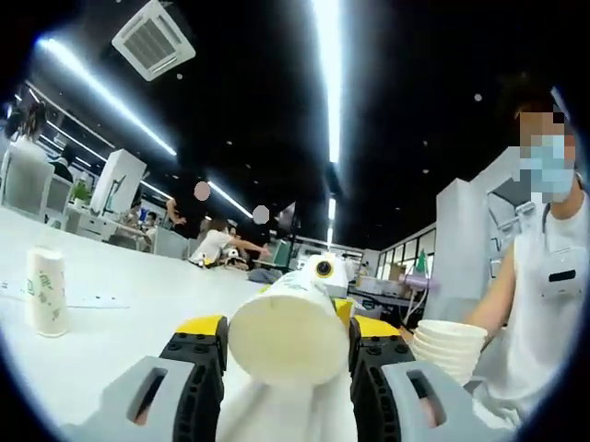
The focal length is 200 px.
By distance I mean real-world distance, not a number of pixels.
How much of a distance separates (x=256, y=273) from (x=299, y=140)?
219.9 centimetres

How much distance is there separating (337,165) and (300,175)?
2.785 ft

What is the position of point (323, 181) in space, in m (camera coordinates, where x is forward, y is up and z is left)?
(3.638, 0.947, -0.597)

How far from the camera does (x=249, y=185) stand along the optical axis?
4.515 metres

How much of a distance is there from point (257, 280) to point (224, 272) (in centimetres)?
23.2

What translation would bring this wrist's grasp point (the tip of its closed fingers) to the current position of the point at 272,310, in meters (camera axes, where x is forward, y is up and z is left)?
(-0.029, 0.009, 0.008)

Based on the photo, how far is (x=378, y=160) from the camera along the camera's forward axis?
2.646m

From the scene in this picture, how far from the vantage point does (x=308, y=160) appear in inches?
123.01

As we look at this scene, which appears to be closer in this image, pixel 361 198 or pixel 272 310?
pixel 272 310

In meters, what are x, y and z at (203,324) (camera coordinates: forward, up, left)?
(0.091, -0.052, 0.049)

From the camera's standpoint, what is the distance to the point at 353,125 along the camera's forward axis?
2.131m

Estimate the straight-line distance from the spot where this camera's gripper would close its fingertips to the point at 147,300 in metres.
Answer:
0.349

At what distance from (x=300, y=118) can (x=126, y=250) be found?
2367mm

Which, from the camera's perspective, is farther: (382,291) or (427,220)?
(427,220)

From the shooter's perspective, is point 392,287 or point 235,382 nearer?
point 235,382

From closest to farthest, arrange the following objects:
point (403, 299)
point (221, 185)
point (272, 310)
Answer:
point (272, 310), point (403, 299), point (221, 185)

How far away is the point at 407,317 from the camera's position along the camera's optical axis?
230.6cm

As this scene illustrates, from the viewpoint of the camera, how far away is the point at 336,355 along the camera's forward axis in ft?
0.293

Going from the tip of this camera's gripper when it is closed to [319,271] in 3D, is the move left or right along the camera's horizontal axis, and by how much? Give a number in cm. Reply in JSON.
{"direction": "right", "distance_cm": 4.3}

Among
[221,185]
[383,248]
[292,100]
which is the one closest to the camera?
[292,100]

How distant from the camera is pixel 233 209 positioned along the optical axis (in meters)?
5.828

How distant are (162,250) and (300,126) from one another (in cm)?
222.3

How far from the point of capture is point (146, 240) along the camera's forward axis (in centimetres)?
250.0

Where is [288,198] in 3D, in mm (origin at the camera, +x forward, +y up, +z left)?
(4751, 803, 97)

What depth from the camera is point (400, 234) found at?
516.0cm

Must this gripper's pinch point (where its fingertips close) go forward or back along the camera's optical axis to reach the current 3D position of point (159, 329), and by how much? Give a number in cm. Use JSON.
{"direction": "forward", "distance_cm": 9.6}

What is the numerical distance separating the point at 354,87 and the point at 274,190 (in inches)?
124.06
